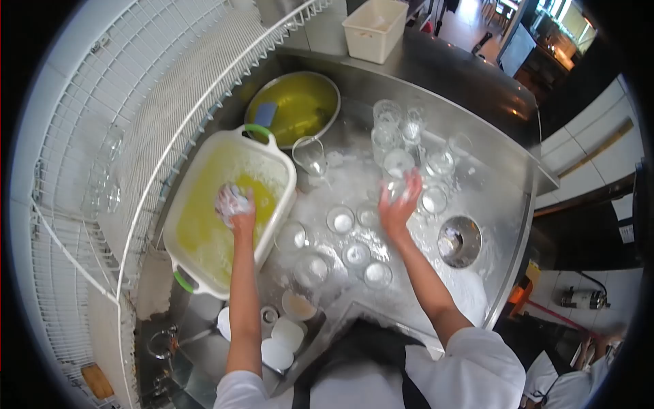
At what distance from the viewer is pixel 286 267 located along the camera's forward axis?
0.64 meters

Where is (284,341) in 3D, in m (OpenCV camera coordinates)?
(-0.229, 0.639, 0.867)

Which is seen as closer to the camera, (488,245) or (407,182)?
(407,182)

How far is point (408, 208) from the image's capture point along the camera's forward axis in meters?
0.44

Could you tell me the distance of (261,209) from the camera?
0.53 m

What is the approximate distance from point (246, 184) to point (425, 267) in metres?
0.52

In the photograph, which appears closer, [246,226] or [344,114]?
[246,226]

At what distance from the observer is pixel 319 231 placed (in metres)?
0.66

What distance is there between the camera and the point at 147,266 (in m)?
0.51

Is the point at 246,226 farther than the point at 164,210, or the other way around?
the point at 164,210

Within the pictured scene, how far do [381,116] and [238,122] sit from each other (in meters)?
0.49

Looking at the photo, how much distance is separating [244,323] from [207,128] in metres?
0.59

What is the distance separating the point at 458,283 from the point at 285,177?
63.7cm

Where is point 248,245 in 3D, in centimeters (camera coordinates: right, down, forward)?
(-20.0, 8.4, 47.4)

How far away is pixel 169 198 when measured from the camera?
538 millimetres

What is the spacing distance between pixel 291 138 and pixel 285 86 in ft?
0.69

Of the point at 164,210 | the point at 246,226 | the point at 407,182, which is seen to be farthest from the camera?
the point at 164,210

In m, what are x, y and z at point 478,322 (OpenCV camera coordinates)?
(0.533, 0.405, 0.538)

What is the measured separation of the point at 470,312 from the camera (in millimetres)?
546

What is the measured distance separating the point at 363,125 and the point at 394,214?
0.54m

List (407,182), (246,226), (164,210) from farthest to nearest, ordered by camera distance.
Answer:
(164,210)
(246,226)
(407,182)

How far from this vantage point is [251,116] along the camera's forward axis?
65.2cm

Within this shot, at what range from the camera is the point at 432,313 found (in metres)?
0.39
